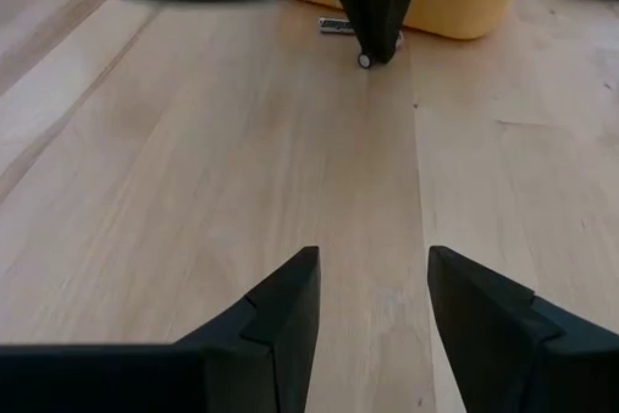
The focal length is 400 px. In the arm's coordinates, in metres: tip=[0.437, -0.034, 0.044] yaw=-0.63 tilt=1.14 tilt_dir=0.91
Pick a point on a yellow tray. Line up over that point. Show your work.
Yellow tray: at (460, 3)
Spot straight below the gripper: (359, 335)
Offset right in the image: about 0.070 m
Offset up in the image: about 0.203 m
Image right, in the arm's axes = (cos(yaw), sin(yaw)) = (cos(-0.63), sin(-0.63)) = (0.808, -0.589)
Image up, in the arm's axes = (-sin(yaw), cos(yaw)) = (0.589, 0.808)
Move = offset right * image right + offset up * image up = 0.070 * (0.808, -0.589) + 0.203 * (0.589, 0.808) = (0.176, 0.123) m
Target = tip + move = (0.437, -0.034) + (0.176, 0.123) = (0.613, 0.089) m
Distance to move = sqrt(0.176^2 + 0.123^2) = 0.215 m
Lined up to begin with (within 0.02 m)? 0.215 >= 0.02, so no
